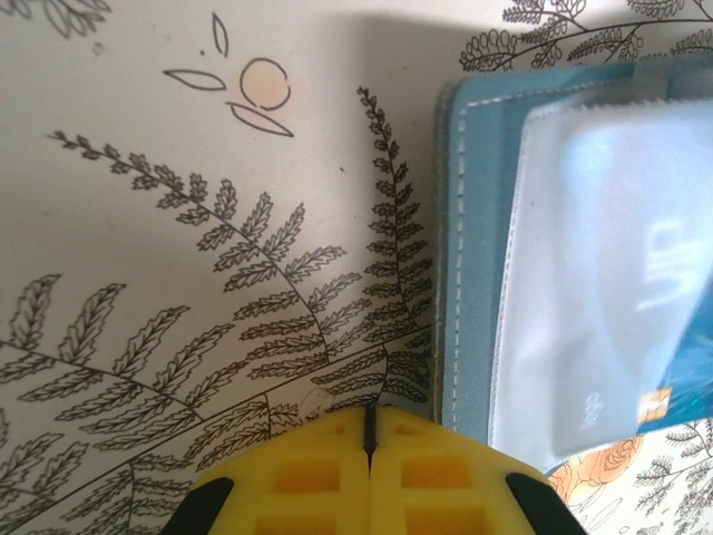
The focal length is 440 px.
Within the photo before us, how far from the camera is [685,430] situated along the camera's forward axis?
0.171m

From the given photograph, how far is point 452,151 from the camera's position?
0.068 metres

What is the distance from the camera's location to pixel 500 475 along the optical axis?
62mm

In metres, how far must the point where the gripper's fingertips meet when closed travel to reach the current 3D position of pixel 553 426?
0.046

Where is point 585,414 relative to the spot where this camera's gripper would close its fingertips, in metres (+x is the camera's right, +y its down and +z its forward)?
(0.053, 0.001, 0.012)

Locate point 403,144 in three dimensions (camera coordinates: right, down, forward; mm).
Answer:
(8, -22, 77)

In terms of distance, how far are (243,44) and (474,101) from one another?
0.035m

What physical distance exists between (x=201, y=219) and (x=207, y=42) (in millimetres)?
25

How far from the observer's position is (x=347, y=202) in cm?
7.5

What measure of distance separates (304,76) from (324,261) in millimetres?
30

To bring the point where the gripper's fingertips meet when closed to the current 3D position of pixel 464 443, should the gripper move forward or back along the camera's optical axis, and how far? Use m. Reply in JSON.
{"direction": "back", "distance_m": 0.022}

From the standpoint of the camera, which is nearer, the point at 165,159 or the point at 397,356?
the point at 165,159

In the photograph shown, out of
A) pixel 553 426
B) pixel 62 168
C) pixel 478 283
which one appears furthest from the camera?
pixel 553 426

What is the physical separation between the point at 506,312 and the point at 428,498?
0.124 feet

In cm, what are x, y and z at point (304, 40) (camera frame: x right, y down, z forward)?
(-0.8, -3.4, 6.4)

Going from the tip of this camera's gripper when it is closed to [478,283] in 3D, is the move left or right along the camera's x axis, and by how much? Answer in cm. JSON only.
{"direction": "right", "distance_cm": 1.9}

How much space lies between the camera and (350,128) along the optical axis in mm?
72

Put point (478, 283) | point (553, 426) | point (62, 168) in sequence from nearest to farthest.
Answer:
1. point (62, 168)
2. point (478, 283)
3. point (553, 426)

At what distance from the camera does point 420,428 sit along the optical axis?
0.255 ft

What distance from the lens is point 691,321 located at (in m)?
0.099

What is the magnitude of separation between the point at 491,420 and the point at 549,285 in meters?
0.030

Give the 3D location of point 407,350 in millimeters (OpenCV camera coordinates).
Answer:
(10, 17, 92)

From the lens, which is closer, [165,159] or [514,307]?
[165,159]

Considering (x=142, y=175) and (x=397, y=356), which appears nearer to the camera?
(x=142, y=175)

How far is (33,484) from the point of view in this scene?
0.219 ft

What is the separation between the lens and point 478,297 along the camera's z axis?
0.078 meters
